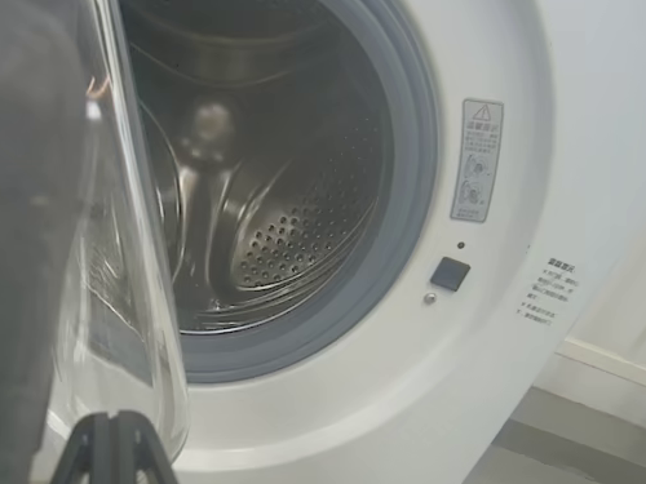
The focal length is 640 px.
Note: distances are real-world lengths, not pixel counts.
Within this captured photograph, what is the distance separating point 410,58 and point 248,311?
215 millimetres

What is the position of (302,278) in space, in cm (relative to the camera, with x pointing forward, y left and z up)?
(51.9, 1.5, -2.9)

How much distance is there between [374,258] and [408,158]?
0.07 metres

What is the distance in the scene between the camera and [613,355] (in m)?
1.46

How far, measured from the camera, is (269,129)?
1.616 feet

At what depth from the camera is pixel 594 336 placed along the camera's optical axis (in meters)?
1.47

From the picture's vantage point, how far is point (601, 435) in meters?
1.50

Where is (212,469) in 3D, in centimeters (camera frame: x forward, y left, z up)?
(52.4, 8.8, -19.4)

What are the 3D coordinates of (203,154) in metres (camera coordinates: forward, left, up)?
(0.494, 0.089, 0.067)

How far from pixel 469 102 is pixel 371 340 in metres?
0.18

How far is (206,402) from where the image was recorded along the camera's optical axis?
0.52 meters

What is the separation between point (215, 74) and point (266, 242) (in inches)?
5.27

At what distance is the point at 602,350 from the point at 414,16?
1.19 meters

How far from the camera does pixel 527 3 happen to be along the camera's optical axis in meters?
0.45

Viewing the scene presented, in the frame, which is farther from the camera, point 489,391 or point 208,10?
point 489,391

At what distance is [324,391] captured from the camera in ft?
1.74

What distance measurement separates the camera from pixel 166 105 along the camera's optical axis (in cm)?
47.8

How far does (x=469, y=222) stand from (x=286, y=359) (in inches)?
6.55

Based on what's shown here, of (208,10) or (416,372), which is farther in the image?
(416,372)

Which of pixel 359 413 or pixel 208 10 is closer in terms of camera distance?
pixel 208 10

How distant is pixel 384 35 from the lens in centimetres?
45.6
